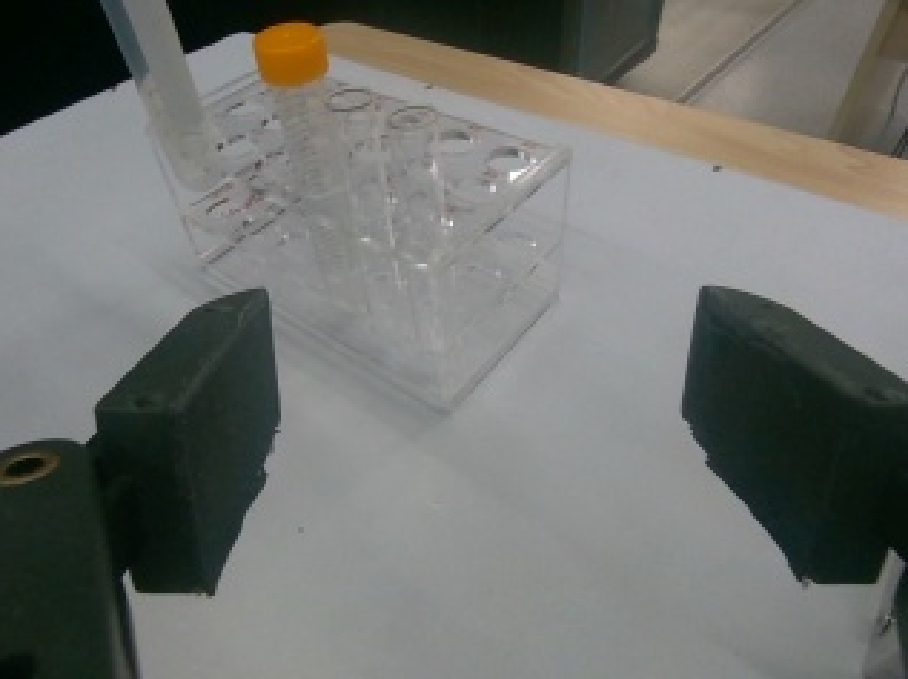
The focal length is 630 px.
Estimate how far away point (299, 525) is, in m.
0.21
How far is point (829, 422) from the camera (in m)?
0.07
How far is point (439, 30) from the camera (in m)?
1.38
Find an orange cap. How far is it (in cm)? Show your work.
Pixel: (287, 44)
Endpoints: (256, 54), (325, 54)
Apparent size = 325 - 256 = 69 px
True size ≈ 2.0 cm
Distance from the camera = focal length × true size / apparent size = 630 × 2.0 / 69 = 18.3 cm
